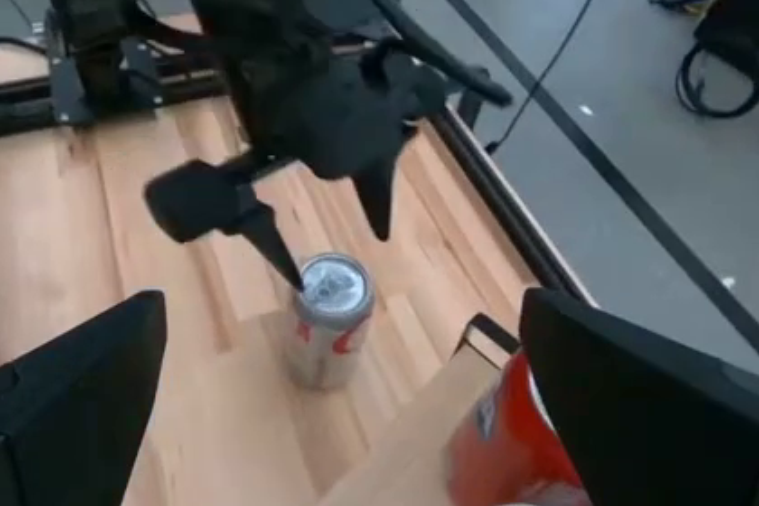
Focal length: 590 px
### Is the separation between the silver can at (329, 315) and the tool tip below 0.7 m? Return a boolean.
true

